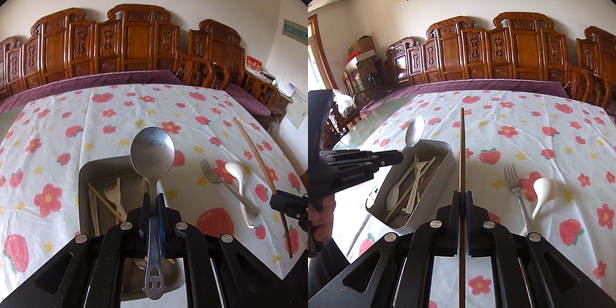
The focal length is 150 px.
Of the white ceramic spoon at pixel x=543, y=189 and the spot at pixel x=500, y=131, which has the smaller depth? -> white ceramic spoon at pixel x=543, y=189
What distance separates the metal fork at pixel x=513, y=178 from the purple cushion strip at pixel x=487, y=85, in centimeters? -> 93
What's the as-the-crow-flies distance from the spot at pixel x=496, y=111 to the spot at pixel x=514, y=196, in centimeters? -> 32
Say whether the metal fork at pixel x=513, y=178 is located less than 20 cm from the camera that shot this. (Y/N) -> N
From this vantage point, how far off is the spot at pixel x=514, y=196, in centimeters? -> 25
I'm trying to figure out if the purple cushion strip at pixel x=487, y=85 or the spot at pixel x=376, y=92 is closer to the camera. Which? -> purple cushion strip at pixel x=487, y=85
